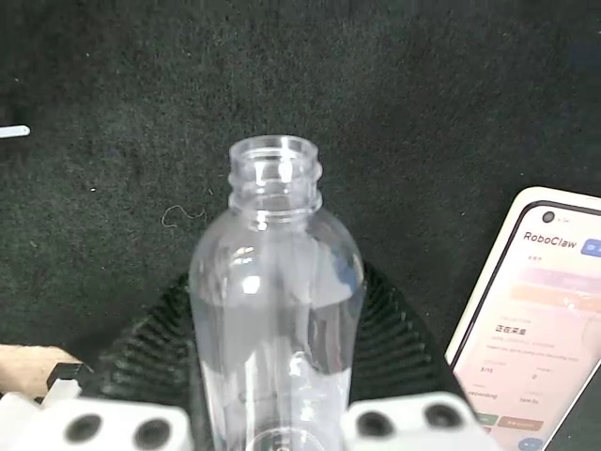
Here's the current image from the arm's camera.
the phone seen at <535, 320> distance to camera (centimetres): 18.7
est. distance the phone seen at <535, 320> to the spot at pixel <559, 70> (centimetres): 10.4
Distance (the spot at pixel <550, 425>, the spot at pixel <88, 317>) (centimetres): 23.1
how much farther the spot at pixel <550, 425> is than the spot at pixel <435, 77> (centimetres): 5.9
depth reading for the spot at pixel <88, 317> (centimetres): 19.7
d(the spot at pixel <530, 279>, the spot at pixel <136, 241>) (centimetres): 16.6
the spot at pixel <530, 279> distance from lens (centimetres): 18.0
the spot at pixel <136, 241> depth estimate (centimetres): 18.1
